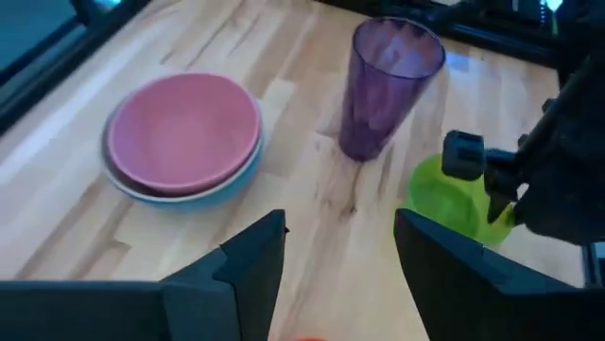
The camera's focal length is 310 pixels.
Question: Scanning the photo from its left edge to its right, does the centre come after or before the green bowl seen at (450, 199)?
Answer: before

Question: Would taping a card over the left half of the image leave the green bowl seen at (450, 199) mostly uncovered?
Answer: yes

